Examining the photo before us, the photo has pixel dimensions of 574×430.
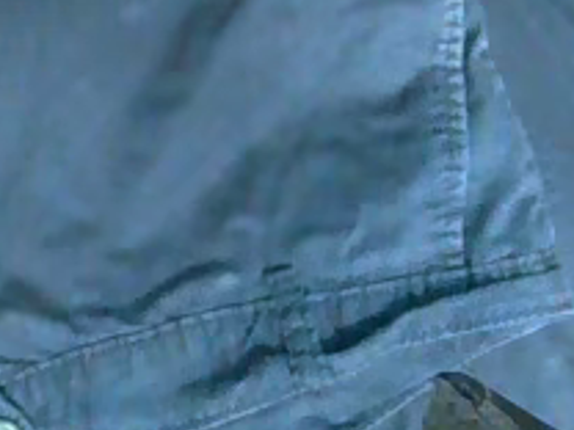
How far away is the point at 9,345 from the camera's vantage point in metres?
0.306

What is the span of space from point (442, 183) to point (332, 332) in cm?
6.7

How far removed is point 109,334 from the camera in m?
0.314

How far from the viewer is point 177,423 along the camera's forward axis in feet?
1.055

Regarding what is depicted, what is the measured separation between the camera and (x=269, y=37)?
332 millimetres

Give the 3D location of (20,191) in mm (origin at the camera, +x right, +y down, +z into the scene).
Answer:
(-94, -8, 310)

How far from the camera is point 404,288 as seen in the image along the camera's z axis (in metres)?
0.339

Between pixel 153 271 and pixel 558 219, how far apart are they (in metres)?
0.163

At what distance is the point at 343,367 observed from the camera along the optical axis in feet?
1.091

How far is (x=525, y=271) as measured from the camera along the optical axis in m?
0.347

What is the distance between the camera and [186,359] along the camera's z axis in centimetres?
32.2

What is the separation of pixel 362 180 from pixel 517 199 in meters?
0.055

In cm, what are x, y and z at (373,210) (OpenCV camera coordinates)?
(2.9, -0.2, 33.8)

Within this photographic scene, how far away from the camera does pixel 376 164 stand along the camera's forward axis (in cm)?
34.0

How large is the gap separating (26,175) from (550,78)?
21.2 cm

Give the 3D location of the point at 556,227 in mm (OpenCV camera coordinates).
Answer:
(99, 3, 383)
